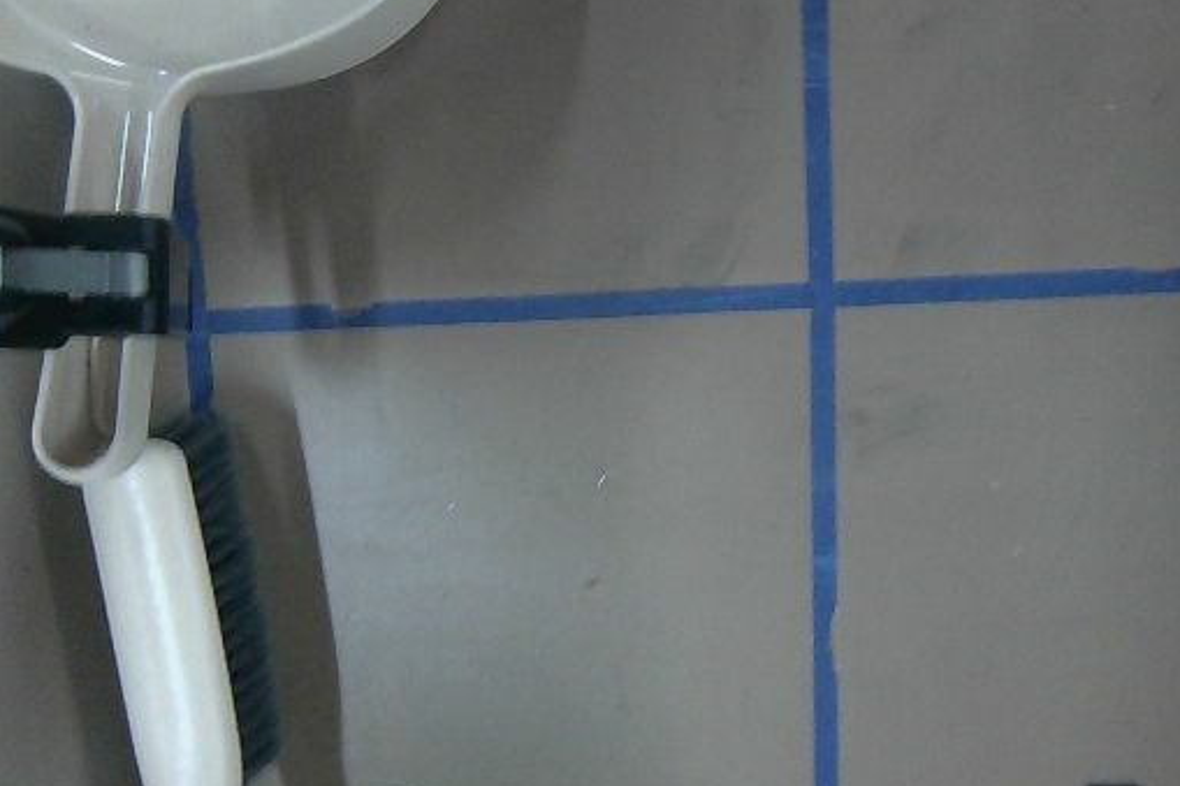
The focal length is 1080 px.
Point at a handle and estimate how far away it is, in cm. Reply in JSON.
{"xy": [142, 508], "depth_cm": 37.5}
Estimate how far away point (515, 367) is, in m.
0.418
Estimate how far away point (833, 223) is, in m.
0.405
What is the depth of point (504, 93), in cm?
40.4
